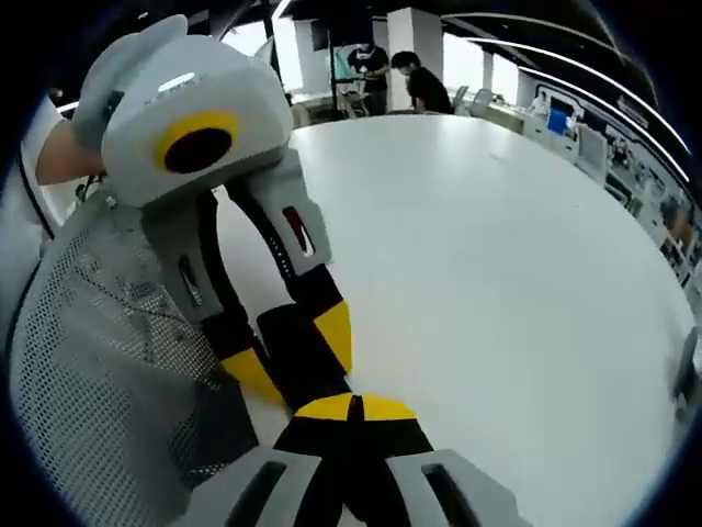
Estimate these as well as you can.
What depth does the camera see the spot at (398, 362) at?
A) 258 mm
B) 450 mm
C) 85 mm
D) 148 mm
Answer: D
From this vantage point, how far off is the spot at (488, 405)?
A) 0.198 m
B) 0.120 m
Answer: B
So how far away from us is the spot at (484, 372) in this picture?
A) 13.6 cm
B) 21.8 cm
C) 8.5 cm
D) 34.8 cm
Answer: A
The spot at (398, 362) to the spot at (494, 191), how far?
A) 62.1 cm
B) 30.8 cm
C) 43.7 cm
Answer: B
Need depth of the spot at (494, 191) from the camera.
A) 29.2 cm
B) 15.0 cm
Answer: A
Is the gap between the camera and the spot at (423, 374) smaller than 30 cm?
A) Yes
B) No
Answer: A
